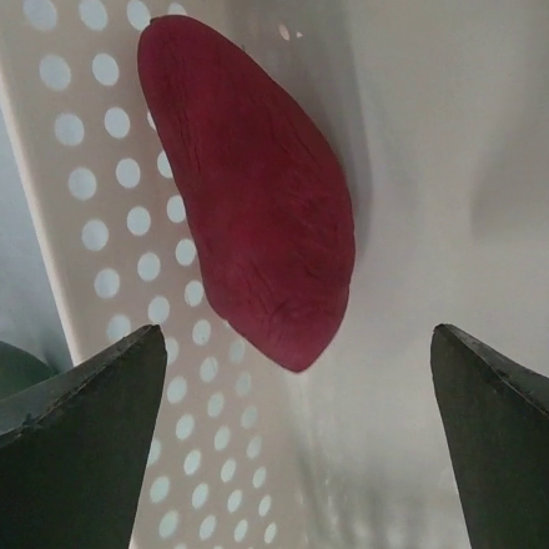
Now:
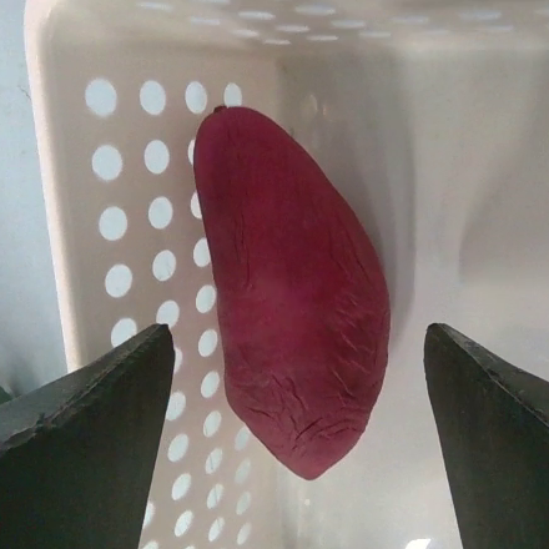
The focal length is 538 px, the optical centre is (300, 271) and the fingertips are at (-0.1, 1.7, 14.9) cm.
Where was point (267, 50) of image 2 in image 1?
out of view
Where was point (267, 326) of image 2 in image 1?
[223, 214]
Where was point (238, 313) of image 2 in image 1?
[198, 208]
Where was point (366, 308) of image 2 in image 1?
[317, 189]
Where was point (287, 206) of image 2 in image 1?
[225, 96]
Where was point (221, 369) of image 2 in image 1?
[199, 276]
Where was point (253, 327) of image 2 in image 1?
[212, 218]
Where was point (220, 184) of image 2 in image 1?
[161, 86]
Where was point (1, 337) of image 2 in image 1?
[30, 309]
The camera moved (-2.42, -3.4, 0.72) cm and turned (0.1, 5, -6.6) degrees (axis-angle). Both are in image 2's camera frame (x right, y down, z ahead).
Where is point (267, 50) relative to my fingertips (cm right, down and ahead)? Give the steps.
Same point in image 1: out of view, so can't triangulate
Estimated depth ≈ 16.0 cm
Right of the camera = (x - centre x) · depth / focal length = (267 - 300) · 16.0 / 538 = -1.0 cm
Down from the camera = (y - centre y) · depth / focal length = (50 - 271) · 16.0 / 538 = -6.6 cm
From the fingertips = (right, down, depth) - fingertips = (-1.0, -6.6, 16.0) - (-0.1, 1.7, 14.9) = (-0.9, -8.3, 1.1) cm
Would the fingertips close on that exact spot? no
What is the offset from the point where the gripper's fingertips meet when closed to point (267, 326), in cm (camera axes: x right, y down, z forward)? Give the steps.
Same point in image 1: (223, 214)
Lens distortion: small
With the camera's turn undone = (223, 214) rotated by (-0.1, -5, 6.6) degrees = (182, 203)
Parallax in y = 203 - 326 = -123 px
Pixels from centre = 203 - 271 = -68 px
Depth = (focal length · move down - pixels from centre · move ahead) / parallax = (538 · (-3.4) - (-68) · 0.72) / (-123) = (-1829.2 - (-48.96)) / (-123) = -1780.24 / (-123) = 14.5 cm
Right of the camera = (x - centre x) · depth / focal length = (267 - 300) · 14.5 / 538 = -0.9 cm
Down from the camera = (y - centre y) · depth / focal length = (326 - 271) · 14.5 / 538 = 1.5 cm
From the fingertips = (right, down, depth) - fingertips = (-0.9, 1.5, 14.5) - (-0.1, 1.7, 14.9) = (-0.8, -0.2, -0.4) cm
Would the fingertips close on that exact spot? yes
